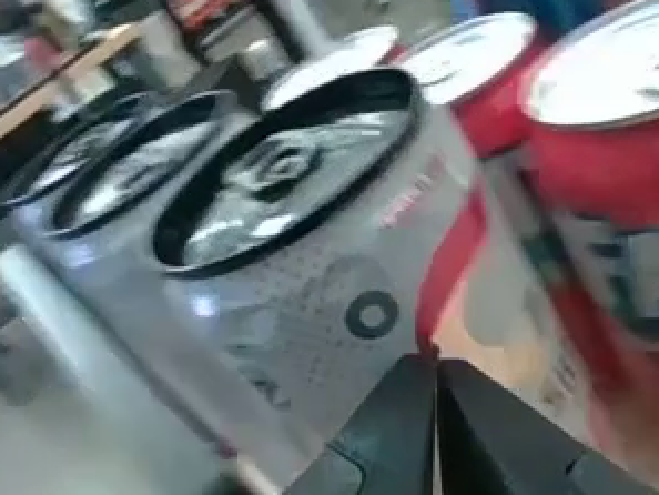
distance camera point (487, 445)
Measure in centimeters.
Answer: 7.4 centimeters
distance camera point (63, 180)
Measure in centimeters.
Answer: 20.7 centimeters
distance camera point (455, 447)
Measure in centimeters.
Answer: 8.5 centimeters
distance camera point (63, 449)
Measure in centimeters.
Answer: 232.1 centimeters
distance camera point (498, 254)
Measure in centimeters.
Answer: 13.7 centimeters
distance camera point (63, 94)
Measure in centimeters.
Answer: 259.3 centimeters
